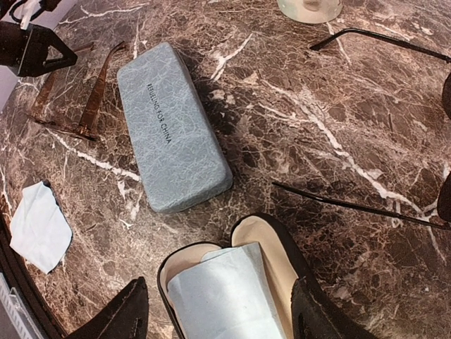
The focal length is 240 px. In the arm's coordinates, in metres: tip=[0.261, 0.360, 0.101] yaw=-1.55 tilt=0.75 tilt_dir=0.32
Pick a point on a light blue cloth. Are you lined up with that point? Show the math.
Light blue cloth: pixel (221, 296)
Spot straight below the gripper: (247, 269)
Gap right in the picture ≈ -0.019 m
Gap up in the picture ≈ -0.022 m
Picture right, in the arm's axes = (cos(yaw), sin(yaw)) = (cos(-1.55), sin(-1.55)) = (0.021, -1.000)
Picture up, in the arm's axes = (-sin(yaw), cos(yaw)) = (1.000, 0.021)
Move = gap right · picture right + gap up · picture up = -0.019 · (0.021, -1.000) + (-0.022) · (1.000, 0.021) = (-0.022, 0.019) m
Target = tip + move = (0.261, 0.360) + (-0.022, 0.019) = (0.239, 0.379) m
Distance to move = √((-0.022)² + 0.019²) = 0.029 m
Lined up (within 0.02 m)? 0.029 ≥ 0.02, so no
